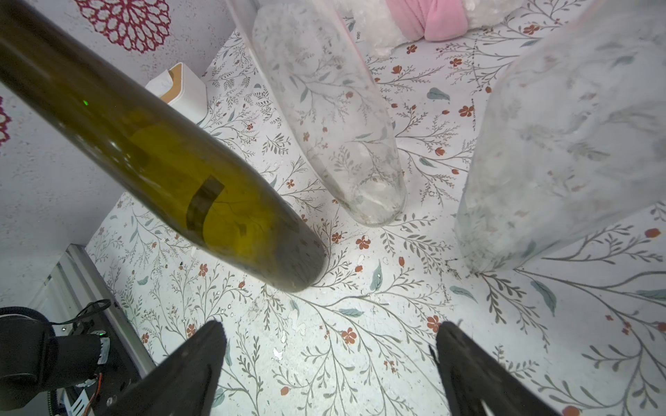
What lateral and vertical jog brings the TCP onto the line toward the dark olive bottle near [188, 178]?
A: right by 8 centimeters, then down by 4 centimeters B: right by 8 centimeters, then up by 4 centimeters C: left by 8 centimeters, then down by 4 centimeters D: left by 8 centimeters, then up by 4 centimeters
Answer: D: left by 8 centimeters, then up by 4 centimeters
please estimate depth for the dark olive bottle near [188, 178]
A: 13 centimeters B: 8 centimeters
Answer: A: 13 centimeters
